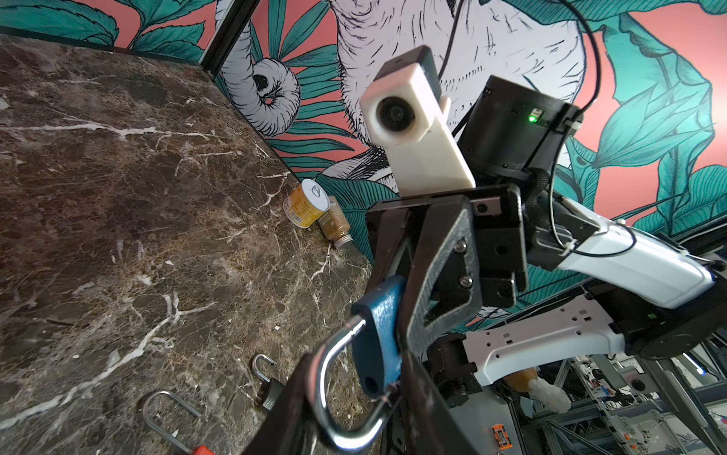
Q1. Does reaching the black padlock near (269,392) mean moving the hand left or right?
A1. left

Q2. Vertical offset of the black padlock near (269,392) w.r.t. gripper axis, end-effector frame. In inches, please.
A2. 8.4 down

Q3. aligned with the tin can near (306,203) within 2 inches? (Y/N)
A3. N

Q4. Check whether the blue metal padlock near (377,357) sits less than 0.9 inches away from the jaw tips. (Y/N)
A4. Y

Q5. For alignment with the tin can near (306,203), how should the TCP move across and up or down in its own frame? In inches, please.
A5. 3.5 left and 4.2 down

